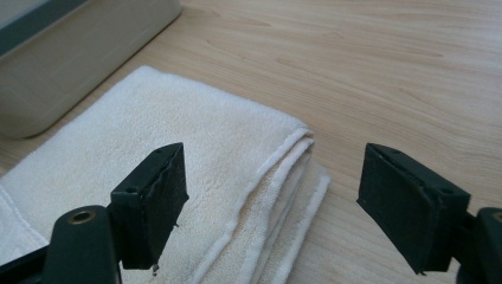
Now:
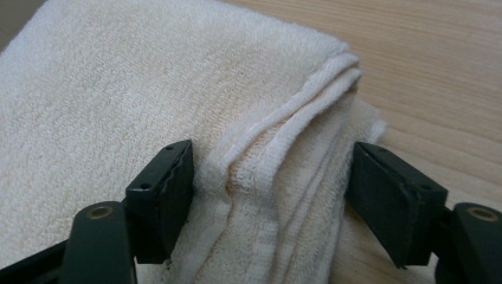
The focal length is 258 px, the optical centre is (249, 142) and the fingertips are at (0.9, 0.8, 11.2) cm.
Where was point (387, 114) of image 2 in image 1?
[332, 172]
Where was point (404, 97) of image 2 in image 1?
[344, 162]
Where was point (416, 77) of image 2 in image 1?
[352, 149]
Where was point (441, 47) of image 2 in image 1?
[368, 131]
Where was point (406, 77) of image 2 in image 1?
[346, 149]
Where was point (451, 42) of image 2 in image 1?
[375, 128]
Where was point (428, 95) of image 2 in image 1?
[358, 161]
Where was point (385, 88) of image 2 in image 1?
[332, 154]
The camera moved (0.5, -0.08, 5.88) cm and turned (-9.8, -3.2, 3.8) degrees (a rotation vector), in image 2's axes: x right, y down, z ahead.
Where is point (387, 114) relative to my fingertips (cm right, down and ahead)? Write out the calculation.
In image 1: (332, 172)
Lens distortion: small
Without the rotation = (332, 172) rotated by (9.8, 3.2, -3.8) degrees = (348, 122)
Shift in x = 348 - 387 = -39 px
Pixels from centre = 348 - 249 = 99 px
Depth = (focal length · move right - pixels from centre · move ahead) / shift = (258 · 0.5 - 99 · 5.88) / (-39) = (129 - 582.12) / (-39) = -453.12 / (-39) = 11.6 cm
Right of the camera = (x - centre x) · depth / focal length = (387 - 249) · 11.6 / 258 = 6.2 cm
Down from the camera = (y - centre y) · depth / focal length = (114 - 142) · 11.6 / 258 = -1.3 cm
From the fingertips = (right, down, depth) - fingertips = (6.2, -1.3, 11.6) - (0.9, 0.8, 11.2) = (5.3, -2.1, 0.4) cm
If I closed now, would that point be between the fingertips? no
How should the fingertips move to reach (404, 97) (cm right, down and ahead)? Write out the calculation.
In image 1: (344, 162)
Lens distortion: small
Without the rotation = (344, 162) rotated by (9.8, 3.2, -3.8) degrees = (361, 111)
Shift in x = 361 - 404 = -43 px
Pixels from centre = 361 - 249 = 112 px
Depth = (focal length · move right - pixels from centre · move ahead) / shift = (258 · 0.5 - 112 · 5.88) / (-43) = (129 - 658.56) / (-43) = -529.56 / (-43) = 12.3 cm
Right of the camera = (x - centre x) · depth / focal length = (404 - 249) · 12.3 / 258 = 7.4 cm
Down from the camera = (y - centre y) · depth / focal length = (97 - 142) · 12.3 / 258 = -2.1 cm
From the fingertips = (right, down, depth) - fingertips = (7.4, -2.1, 12.3) - (0.9, 0.8, 11.2) = (6.5, -2.9, 1.1) cm
If I closed now, would that point be between the fingertips? no
